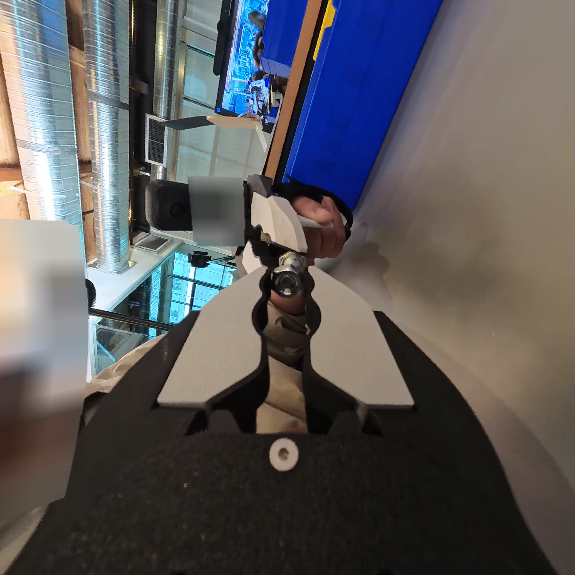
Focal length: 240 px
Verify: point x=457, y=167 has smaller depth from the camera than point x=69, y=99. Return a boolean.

True

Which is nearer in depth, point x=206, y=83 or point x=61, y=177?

point x=61, y=177

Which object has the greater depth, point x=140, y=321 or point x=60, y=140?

point x=60, y=140

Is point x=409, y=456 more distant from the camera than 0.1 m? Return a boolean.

False

